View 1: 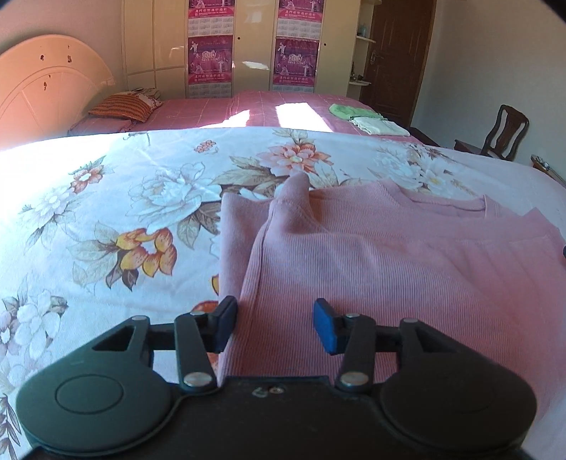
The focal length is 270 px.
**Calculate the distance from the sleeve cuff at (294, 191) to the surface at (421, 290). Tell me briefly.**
Somewhere around 13.2 cm.

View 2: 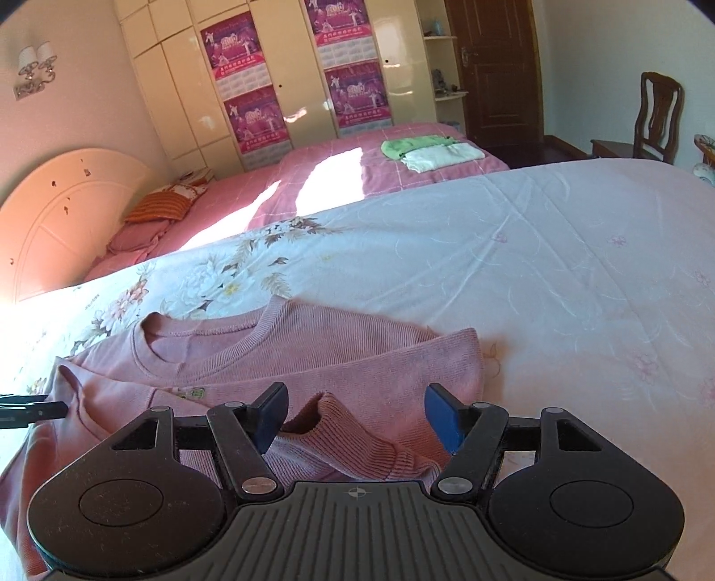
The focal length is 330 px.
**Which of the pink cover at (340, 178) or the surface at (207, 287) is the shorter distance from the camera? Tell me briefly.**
Should be the surface at (207, 287).

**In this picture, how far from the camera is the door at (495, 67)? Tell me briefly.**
Around 215.2 cm.

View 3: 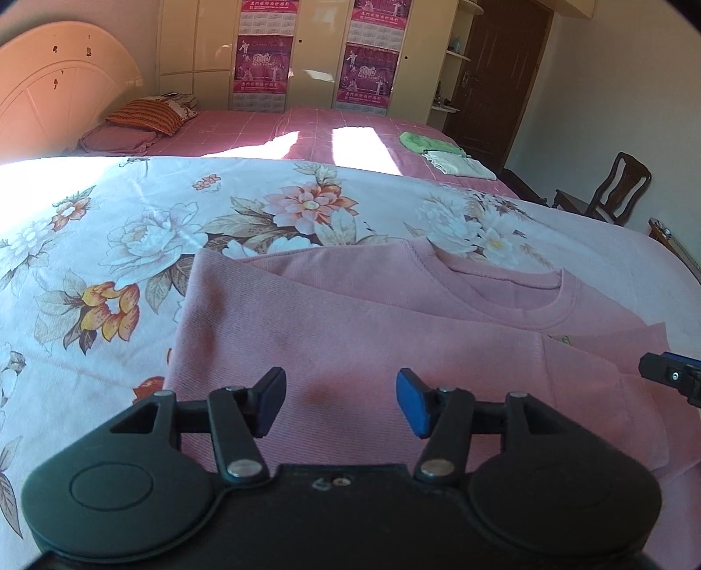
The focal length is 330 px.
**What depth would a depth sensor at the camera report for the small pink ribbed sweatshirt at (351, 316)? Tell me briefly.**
Roughly 22.2 cm.

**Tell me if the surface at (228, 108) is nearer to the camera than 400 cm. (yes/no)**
yes

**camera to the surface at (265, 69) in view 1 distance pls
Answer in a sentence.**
The surface at (265, 69) in view 1 sits about 204.3 cm away.

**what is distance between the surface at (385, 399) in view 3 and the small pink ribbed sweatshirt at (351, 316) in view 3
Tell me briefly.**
Approximately 6.4 cm.

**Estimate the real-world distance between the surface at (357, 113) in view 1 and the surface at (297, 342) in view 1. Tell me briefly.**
Roughly 149.6 cm.

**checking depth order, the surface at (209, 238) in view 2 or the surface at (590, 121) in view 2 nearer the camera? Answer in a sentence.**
I'd say the surface at (209, 238) in view 2.

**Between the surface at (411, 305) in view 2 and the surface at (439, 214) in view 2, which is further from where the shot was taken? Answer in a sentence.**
The surface at (439, 214) in view 2 is farther.

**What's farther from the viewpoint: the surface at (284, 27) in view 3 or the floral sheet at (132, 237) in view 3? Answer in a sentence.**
My answer is the surface at (284, 27) in view 3.

